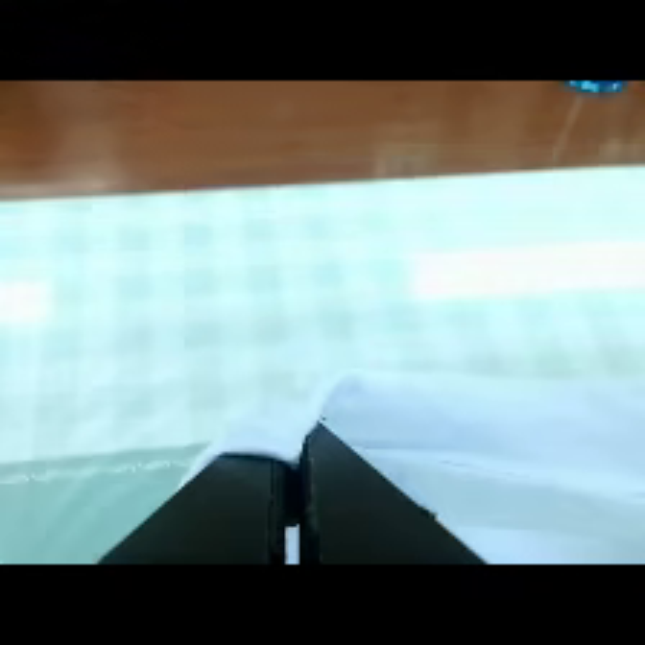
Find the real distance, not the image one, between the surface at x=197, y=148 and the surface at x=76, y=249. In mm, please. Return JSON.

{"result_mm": 237}

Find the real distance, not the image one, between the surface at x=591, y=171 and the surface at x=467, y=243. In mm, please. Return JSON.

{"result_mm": 235}

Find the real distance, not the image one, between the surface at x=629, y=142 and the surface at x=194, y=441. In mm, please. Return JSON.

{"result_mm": 785}

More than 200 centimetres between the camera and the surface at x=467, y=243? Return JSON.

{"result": false}

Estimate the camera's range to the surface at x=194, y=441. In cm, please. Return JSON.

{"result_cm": 70.4}

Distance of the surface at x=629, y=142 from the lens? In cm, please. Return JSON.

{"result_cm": 102.7}

